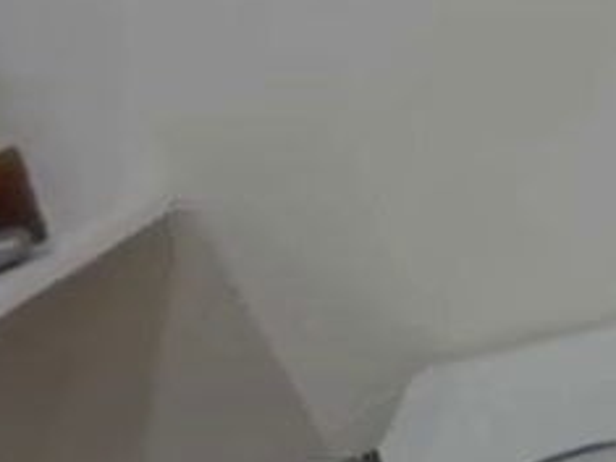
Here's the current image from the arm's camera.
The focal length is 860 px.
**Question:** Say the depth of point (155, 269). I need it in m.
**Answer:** 0.787

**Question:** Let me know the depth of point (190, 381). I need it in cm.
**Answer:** 81.1

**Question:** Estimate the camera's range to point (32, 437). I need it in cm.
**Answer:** 89.4

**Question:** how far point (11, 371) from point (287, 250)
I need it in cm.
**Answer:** 30.8

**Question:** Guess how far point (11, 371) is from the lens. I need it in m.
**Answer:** 0.877

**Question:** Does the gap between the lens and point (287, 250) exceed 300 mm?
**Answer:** yep

